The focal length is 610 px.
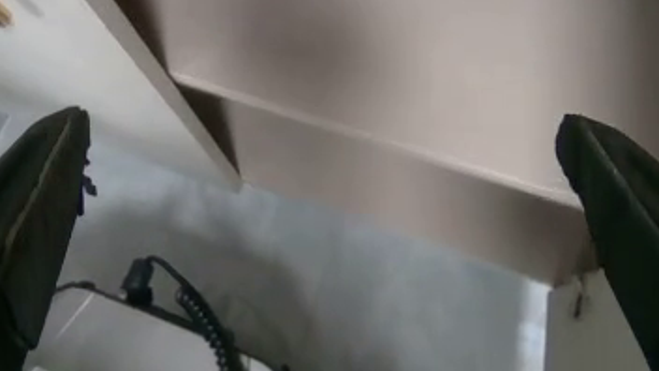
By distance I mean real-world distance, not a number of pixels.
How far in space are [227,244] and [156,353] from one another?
0.586 ft

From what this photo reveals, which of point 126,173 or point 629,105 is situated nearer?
point 629,105

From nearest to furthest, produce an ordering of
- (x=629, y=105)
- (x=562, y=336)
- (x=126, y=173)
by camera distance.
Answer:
(x=629, y=105)
(x=562, y=336)
(x=126, y=173)

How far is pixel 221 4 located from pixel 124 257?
1.578 feet

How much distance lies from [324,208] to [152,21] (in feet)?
1.28

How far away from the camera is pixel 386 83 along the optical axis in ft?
1.51

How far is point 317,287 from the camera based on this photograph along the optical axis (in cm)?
80.5

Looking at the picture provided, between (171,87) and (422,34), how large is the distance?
8.24 inches

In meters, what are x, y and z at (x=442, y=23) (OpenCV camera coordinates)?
(0.087, -0.125, 0.472)

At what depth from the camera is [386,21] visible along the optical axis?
0.48 metres

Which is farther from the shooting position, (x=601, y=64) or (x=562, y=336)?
(x=562, y=336)

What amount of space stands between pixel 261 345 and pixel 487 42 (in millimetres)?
504

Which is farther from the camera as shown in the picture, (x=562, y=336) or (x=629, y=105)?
(x=562, y=336)

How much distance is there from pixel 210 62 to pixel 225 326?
1.442ft

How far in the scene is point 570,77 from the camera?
17.76 inches

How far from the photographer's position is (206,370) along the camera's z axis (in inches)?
28.20

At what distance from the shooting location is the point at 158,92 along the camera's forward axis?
19.22 inches

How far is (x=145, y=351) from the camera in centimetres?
71.4

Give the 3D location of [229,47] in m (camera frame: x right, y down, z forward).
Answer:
(-0.080, -0.110, 0.479)

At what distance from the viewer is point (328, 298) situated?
2.626 feet

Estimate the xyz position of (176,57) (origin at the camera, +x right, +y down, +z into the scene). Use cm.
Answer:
(-12.3, -10.3, 48.0)

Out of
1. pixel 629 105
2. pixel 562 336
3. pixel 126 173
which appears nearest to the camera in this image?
pixel 629 105

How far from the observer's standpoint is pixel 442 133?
44.7cm
